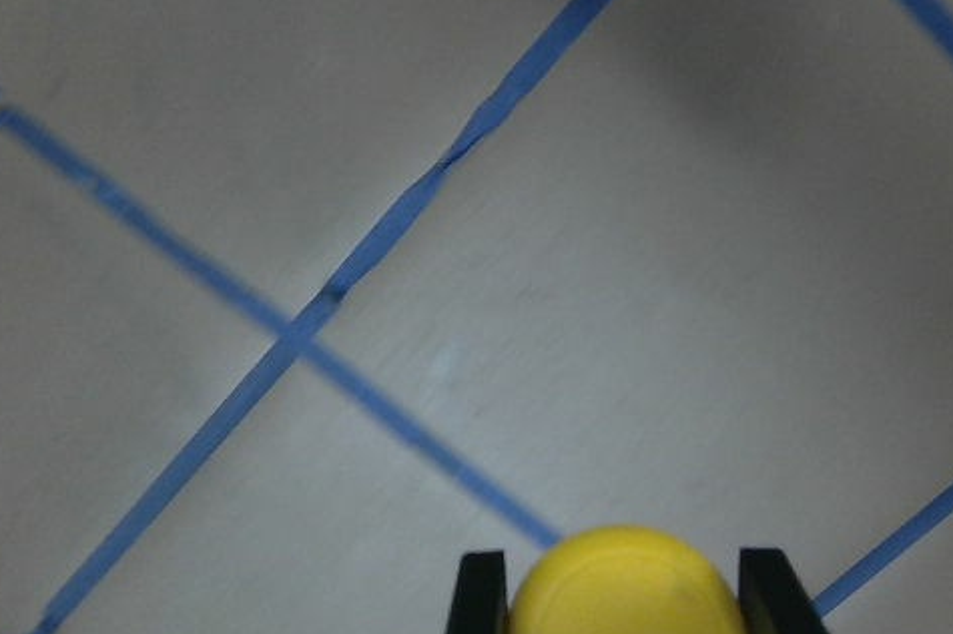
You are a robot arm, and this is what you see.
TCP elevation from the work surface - 19.7 cm
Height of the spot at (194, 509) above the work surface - 0.0 cm
